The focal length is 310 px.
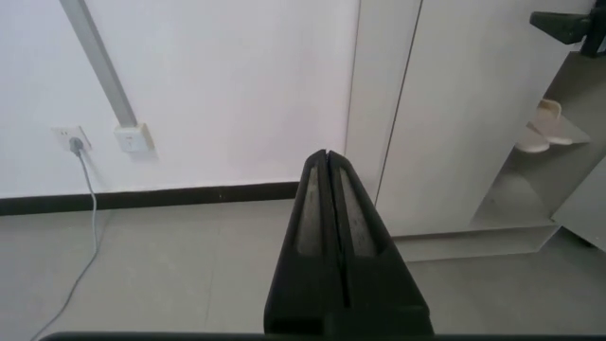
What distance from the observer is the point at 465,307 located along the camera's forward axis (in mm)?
657

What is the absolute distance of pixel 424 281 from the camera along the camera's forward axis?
0.691 m

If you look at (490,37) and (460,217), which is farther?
(460,217)

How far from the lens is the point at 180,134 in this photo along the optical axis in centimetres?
68.1

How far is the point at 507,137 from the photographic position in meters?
0.477

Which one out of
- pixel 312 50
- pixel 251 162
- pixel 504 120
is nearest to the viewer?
pixel 504 120

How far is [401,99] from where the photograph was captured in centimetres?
40.9

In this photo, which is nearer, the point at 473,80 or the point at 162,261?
the point at 473,80

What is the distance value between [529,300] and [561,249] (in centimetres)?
19.2

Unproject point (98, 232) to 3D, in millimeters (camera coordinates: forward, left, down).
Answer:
(763, 497, 142)

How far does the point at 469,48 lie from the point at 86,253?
85.9 cm

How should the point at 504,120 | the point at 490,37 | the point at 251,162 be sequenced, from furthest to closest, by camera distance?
the point at 251,162
the point at 504,120
the point at 490,37

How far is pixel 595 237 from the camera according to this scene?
580 millimetres

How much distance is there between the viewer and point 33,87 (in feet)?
1.929

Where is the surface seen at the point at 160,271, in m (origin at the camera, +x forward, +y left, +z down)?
(0.699, 0.314, 0.217)

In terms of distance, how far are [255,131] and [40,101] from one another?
1.381 ft

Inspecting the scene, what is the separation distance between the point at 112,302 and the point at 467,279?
2.556 feet

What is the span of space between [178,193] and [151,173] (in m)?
0.083

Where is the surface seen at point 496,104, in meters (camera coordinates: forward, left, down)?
(0.433, -0.278, -0.099)

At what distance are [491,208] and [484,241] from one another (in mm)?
119

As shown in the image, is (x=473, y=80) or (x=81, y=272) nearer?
(x=473, y=80)

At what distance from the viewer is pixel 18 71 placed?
0.566 meters

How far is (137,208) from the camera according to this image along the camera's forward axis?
0.809 metres
